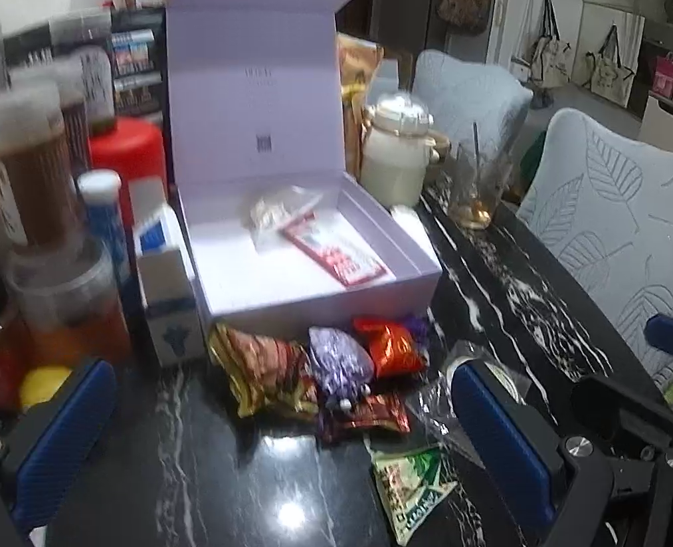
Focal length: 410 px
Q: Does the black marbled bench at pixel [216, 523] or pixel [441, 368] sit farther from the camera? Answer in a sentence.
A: Comparing the black marbled bench at pixel [216, 523] with pixel [441, 368], the object at greater depth is pixel [441, 368].
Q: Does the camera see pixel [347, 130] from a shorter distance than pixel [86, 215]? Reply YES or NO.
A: NO
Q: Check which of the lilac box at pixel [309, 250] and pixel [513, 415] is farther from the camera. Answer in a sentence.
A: Between the lilac box at pixel [309, 250] and pixel [513, 415], the greater distance from the camera belongs to the lilac box at pixel [309, 250].
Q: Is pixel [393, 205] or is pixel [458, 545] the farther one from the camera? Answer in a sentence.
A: Looking at pixel [393, 205] and pixel [458, 545], the one further back is pixel [393, 205].
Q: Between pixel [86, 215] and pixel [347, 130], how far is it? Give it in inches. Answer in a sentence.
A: As the crow flies, pixel [347, 130] to pixel [86, 215] is 14.6 inches.
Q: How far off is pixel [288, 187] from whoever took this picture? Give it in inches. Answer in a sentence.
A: From where the picture was taken, pixel [288, 187] is about 19.8 inches away.
